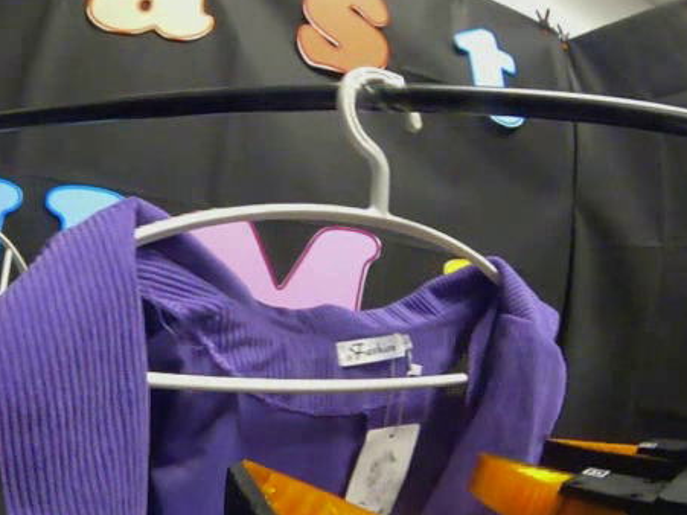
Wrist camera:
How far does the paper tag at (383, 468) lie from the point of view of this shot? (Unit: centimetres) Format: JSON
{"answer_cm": 29}
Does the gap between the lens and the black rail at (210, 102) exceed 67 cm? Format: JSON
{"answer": false}
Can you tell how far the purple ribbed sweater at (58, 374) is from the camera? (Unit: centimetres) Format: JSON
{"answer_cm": 13}
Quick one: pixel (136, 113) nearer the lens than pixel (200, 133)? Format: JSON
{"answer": true}
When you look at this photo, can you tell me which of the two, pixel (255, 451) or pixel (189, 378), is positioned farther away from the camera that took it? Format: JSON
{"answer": "pixel (255, 451)"}
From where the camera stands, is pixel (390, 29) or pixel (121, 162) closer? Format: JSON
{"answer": "pixel (121, 162)"}
